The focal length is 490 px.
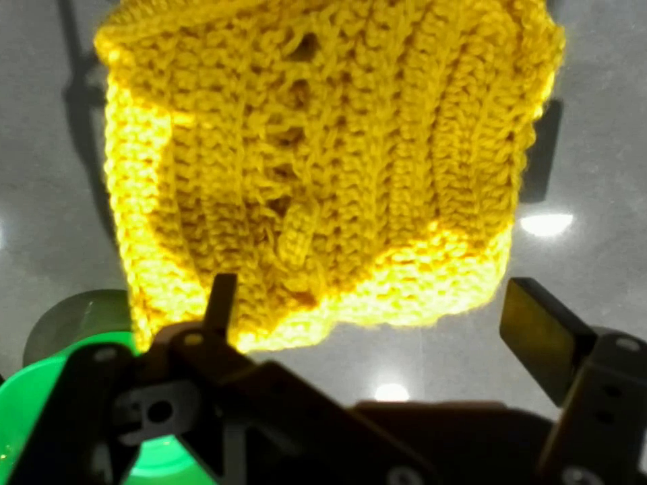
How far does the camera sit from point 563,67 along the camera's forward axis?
0.21 m

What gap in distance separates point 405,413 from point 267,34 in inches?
5.23

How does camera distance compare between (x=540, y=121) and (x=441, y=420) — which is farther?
(x=540, y=121)

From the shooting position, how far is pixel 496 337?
25.3 cm

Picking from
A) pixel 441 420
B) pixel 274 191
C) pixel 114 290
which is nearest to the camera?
pixel 441 420

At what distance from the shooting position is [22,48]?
0.21 metres

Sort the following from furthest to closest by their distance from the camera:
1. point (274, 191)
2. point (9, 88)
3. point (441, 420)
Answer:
1. point (9, 88)
2. point (274, 191)
3. point (441, 420)

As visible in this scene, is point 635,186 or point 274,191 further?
point 635,186

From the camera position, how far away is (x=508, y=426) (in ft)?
0.31

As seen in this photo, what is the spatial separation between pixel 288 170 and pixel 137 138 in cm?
5.9

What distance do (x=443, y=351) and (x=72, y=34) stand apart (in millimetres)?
231

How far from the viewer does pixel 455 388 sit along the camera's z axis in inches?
10.36

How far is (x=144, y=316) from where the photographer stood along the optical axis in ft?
0.68

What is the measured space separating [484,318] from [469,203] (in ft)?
0.24

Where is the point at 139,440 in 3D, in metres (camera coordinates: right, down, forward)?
(-0.042, 0.046, 0.110)

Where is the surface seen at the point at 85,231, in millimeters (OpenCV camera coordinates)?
(-121, -6, 242)

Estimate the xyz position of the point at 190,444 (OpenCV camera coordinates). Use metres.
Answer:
(-0.030, 0.046, 0.111)

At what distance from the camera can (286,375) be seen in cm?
9.5

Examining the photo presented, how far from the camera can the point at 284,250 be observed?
0.647 feet

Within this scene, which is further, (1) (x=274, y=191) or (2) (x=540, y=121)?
(2) (x=540, y=121)

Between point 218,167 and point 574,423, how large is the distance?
14.2 centimetres

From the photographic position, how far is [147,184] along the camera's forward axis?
0.607ft
